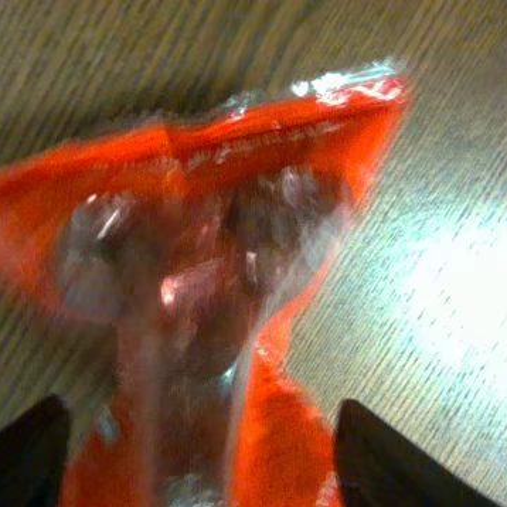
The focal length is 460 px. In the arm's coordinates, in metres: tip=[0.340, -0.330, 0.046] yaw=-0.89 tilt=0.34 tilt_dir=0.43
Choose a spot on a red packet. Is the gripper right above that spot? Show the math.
Red packet: pixel (217, 283)
Spot straight below the gripper: (186, 355)
Gap right in the image: about 0.010 m
Gap up in the image: about 0.022 m
Image right, in the arm's axes = (cos(yaw), sin(yaw)) = (cos(-0.89), sin(-0.89)) = (0.629, -0.777)
Image up, in the arm's axes = (-sin(yaw), cos(yaw)) = (0.777, 0.629)
Move = gap right * image right + gap up * image up = 0.010 * (0.629, -0.777) + 0.022 * (0.777, 0.629) = (0.023, 0.006) m
Goal = tip + move = (0.340, -0.330) + (0.023, 0.006) = (0.363, -0.324) m
Length of the move = sqrt(0.023^2 + 0.006^2) = 0.024 m
Lined up (within 0.02 m)? 0.024 >= 0.02, so no
